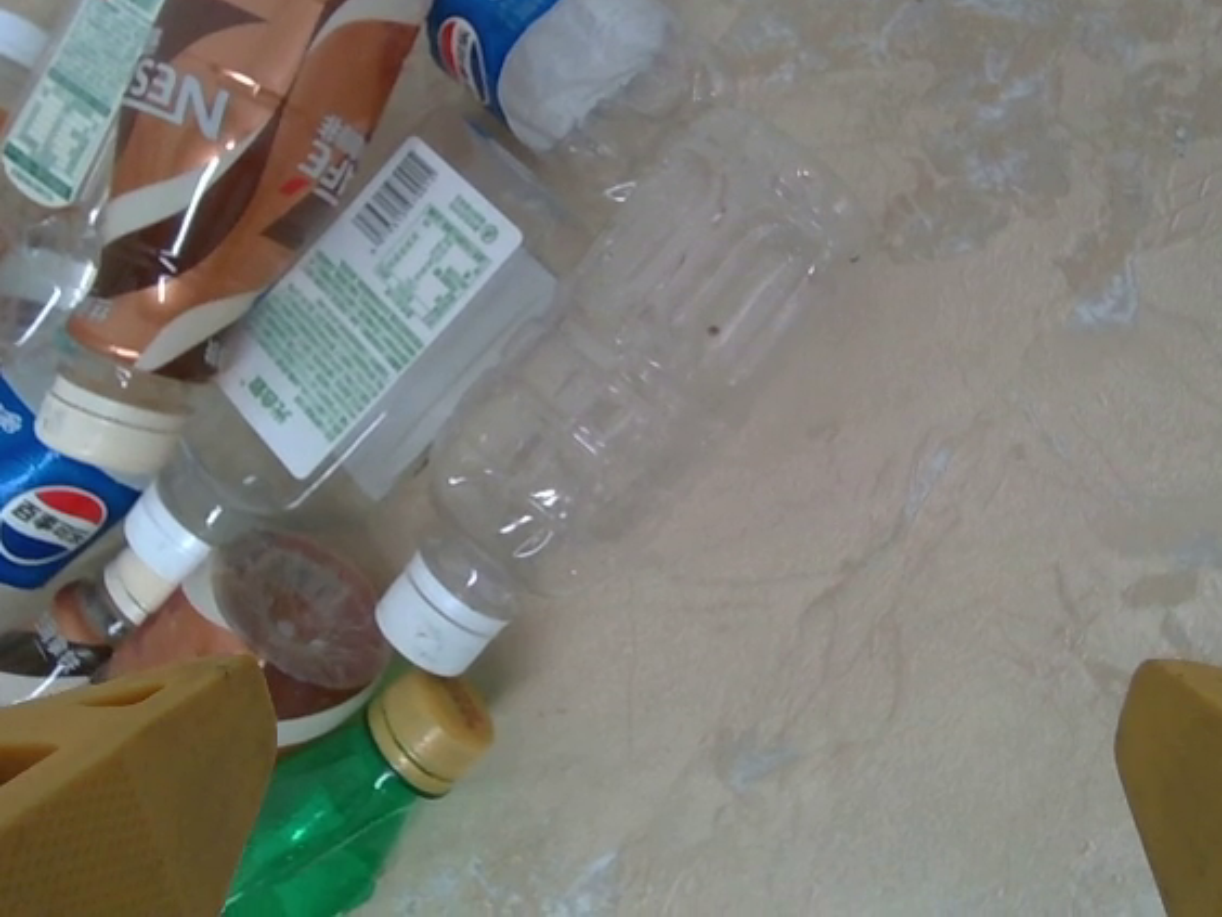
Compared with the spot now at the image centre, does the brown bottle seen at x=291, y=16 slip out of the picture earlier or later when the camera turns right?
earlier
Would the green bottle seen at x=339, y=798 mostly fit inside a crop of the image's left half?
yes
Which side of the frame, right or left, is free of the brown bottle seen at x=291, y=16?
right
